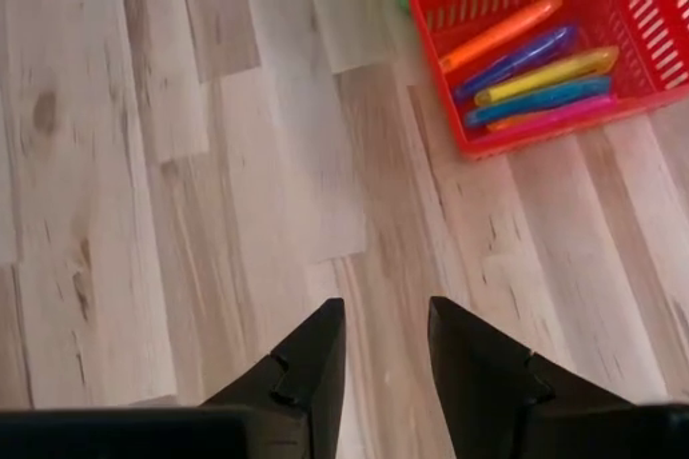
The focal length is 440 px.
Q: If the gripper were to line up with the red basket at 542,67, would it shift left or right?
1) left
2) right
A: 2
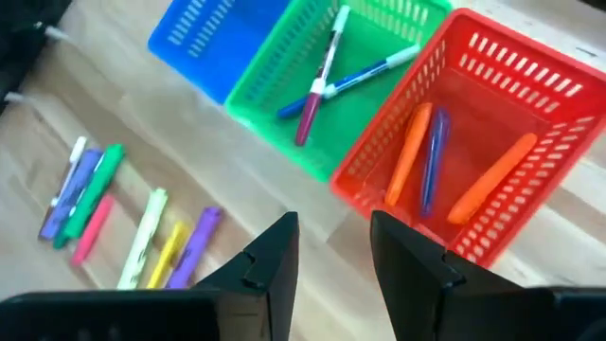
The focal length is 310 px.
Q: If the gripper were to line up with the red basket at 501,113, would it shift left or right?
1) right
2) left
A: 1
